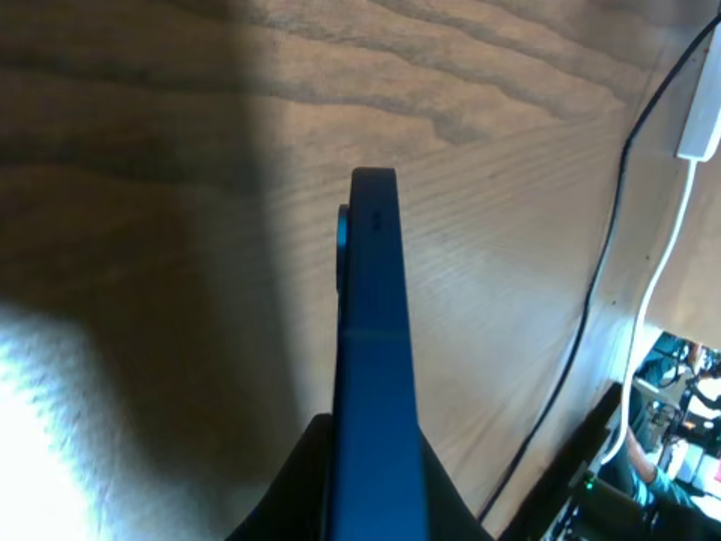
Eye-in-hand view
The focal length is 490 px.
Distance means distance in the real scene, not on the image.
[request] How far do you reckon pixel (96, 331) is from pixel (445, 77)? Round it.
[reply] Somewhere around 13 cm.
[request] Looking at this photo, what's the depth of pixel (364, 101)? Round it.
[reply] 13 cm from the camera.
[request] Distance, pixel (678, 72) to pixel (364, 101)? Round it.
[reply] Best guess: 36 cm.
